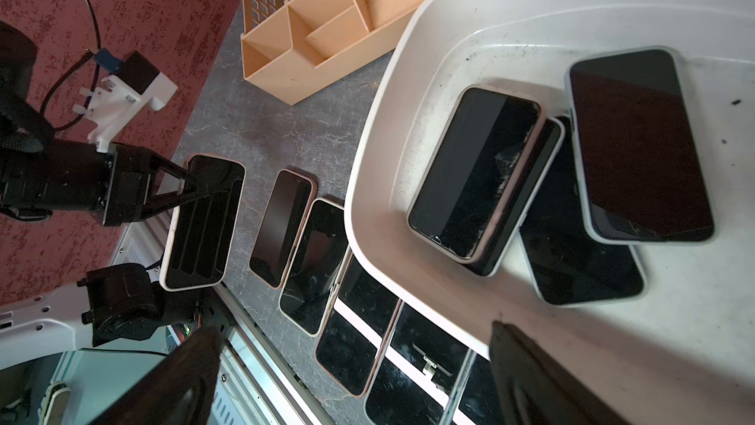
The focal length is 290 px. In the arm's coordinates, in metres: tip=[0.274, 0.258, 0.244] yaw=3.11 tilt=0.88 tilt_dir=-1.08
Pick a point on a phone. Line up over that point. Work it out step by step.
Phone: at (637, 160)
Spot straight below the gripper: (468, 296)
Error right in the picture ≈ 0.135 m
Error up in the picture ≈ 0.101 m
Picture right, in the arm's axes = (cos(yaw), sin(yaw)) = (cos(3.11), sin(3.11)) = (-1.000, 0.032)
Picture up, in the arm's axes = (-sin(yaw), cos(yaw)) = (-0.032, -1.000)
Move = error right × picture right + error up × picture up = 0.135 × (-1.000, 0.032) + 0.101 × (-0.032, -1.000) = (-0.138, -0.097) m
New position = tip + move = (0.274, 0.258) + (-0.138, -0.097) = (0.136, 0.161) m
Length of the move = √((-0.138)² + (-0.097)²) = 0.169 m
Already lined up (within 0.02 m)? 0.169 ≥ 0.02, so no
